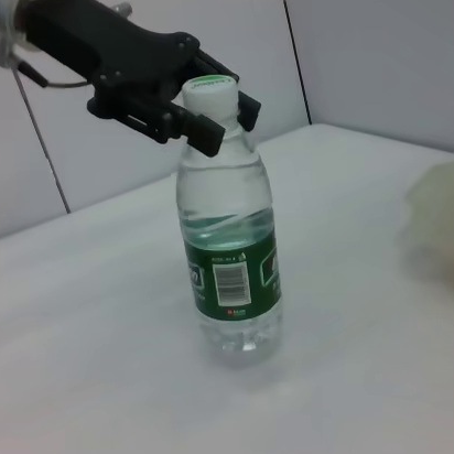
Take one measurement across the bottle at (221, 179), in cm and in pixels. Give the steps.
Actual span ≈ 21.4 cm
Opposite edges: (211, 75), (241, 363)
Apparent span = sqrt((241 - 211)^2 + (363 - 75)^2) = 290 px
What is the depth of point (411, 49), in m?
0.799
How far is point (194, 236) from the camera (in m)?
0.446
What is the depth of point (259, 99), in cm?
103.5
